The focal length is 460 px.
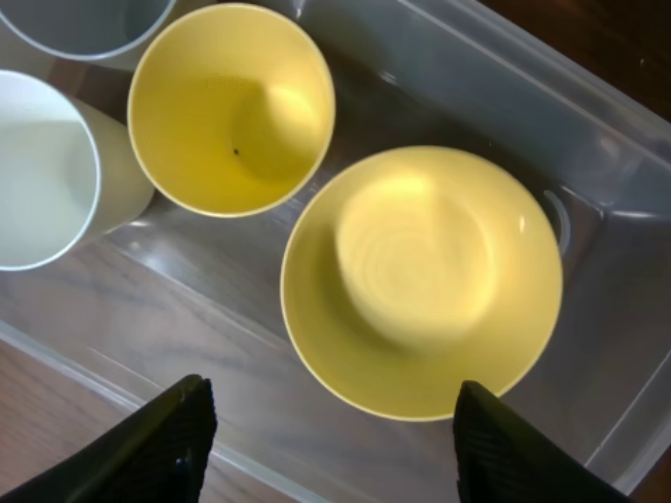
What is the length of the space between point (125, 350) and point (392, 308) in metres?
0.165

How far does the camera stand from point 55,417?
0.281 metres

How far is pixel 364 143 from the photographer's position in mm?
252

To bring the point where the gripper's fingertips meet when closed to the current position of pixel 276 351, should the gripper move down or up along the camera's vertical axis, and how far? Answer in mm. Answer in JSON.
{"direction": "down", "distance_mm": 25}

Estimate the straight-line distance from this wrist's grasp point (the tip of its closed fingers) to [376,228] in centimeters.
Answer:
14.2

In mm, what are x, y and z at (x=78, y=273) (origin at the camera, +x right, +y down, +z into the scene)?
(-153, 13, 267)

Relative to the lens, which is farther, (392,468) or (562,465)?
(392,468)

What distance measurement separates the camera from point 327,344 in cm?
21.8

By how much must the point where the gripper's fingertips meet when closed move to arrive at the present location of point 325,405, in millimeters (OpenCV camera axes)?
(-5, 59, 181)

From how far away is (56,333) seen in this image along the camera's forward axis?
27.3 centimetres

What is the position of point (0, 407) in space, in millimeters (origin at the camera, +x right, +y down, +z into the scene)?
(-212, 99, 281)

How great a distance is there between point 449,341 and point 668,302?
138 mm

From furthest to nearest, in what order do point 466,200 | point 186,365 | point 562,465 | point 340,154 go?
point 186,365 → point 340,154 → point 466,200 → point 562,465

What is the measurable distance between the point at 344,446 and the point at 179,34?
9.41 inches

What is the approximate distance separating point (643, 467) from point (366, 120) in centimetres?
26.7

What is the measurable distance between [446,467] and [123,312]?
0.717ft

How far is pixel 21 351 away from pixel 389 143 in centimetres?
25.6

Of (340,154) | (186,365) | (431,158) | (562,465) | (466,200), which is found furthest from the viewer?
(186,365)

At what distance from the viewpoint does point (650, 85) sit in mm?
245

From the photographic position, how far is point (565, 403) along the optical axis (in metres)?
0.273

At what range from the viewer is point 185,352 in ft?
0.895

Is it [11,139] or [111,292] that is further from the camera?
[111,292]

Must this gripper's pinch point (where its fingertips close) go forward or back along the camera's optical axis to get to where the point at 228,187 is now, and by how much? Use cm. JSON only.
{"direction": "forward", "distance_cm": 11.6}

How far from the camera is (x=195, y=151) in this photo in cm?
21.4

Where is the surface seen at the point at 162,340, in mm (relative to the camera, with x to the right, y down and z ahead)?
(-104, 54, 272)

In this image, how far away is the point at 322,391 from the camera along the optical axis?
0.274 metres
